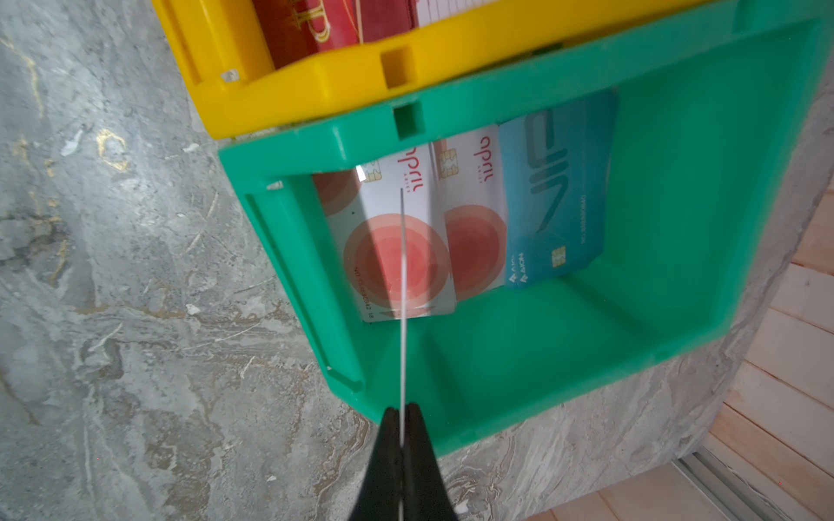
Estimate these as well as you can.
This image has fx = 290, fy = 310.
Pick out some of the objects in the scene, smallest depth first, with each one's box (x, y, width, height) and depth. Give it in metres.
1. yellow plastic bin: [153, 0, 554, 138]; 0.080 m
2. green plastic bin: [219, 0, 615, 454]; 0.099 m
3. blue card: [500, 89, 118, 199]; 0.136 m
4. white red card: [314, 145, 142, 177]; 0.139 m
5. white red card: [432, 125, 75, 176]; 0.140 m

